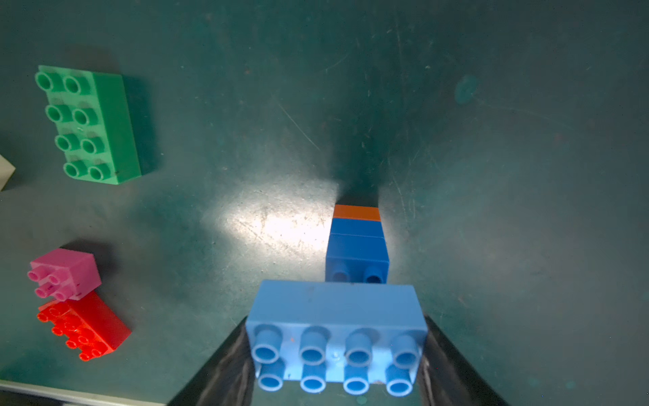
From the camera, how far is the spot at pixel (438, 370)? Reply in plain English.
Estimated at 0.08 metres.

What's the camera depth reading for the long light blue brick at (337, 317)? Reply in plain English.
0.08 metres, roughly.

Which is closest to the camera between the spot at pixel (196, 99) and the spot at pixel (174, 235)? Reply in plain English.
Going with the spot at pixel (196, 99).

